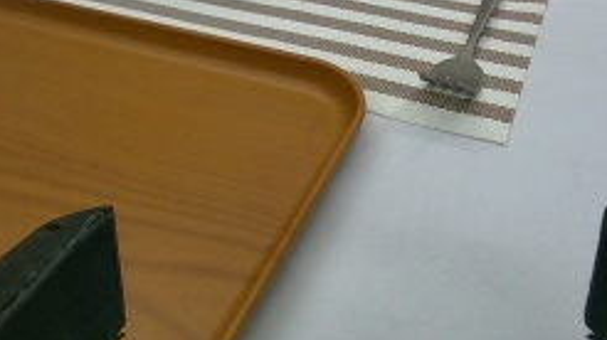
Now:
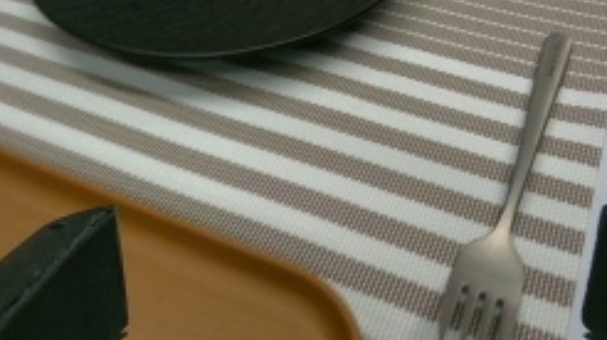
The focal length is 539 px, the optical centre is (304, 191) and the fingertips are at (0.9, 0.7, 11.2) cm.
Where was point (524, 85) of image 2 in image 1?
out of view
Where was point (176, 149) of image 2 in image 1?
[209, 18]
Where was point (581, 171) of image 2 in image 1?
[527, 26]
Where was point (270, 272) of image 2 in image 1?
[290, 67]
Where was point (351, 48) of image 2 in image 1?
out of view
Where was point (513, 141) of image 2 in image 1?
[473, 12]
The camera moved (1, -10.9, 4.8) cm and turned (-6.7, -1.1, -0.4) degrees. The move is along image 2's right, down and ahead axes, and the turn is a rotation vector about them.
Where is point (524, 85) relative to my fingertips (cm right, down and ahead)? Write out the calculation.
In image 1: out of view, so can't triangulate
Estimated depth ~ 24.8 cm
Right of the camera = (x - centre x) * depth / focal length = (524 - 304) * 24.8 / 539 = 10.1 cm
Down from the camera = (y - centre y) * depth / focal length = (85 - 191) * 24.8 / 539 = -4.9 cm
Offset = (right, down, depth) - fingertips = (10.1, -4.9, 24.8) - (0.9, 0.7, 11.2) = (9.2, -5.6, 13.6) cm
Between the fingers? no
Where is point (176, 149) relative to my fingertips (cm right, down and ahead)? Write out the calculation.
In image 1: (209, 18)
Lens distortion: small
With the camera's turn undone = (209, 18) rotated by (6.7, 1.1, 0.4) degrees = (217, -55)
Disparity in y = -55 - 149 = -204 px
Pixels from centre = -55 - 191 = -246 px
Depth = (focal length * move down - pixels from centre * move ahead) / disparity = (539 * (-10.9) - (-246) * 4.8) / (-204) = (-5875.1 - (-1180.8)) / (-204) = -4694.3 / (-204) = 23.0 cm
Right of the camera = (x - centre x) * depth / focal length = (176 - 304) * 23.0 / 539 = -5.5 cm
Down from the camera = (y - centre y) * depth / focal length = (149 - 191) * 23.0 / 539 = -1.8 cm
Offset = (right, down, depth) - fingertips = (-5.5, -1.8, 23.0) - (0.9, 0.7, 11.2) = (-6.4, -2.5, 11.8) cm
Between the fingers? no
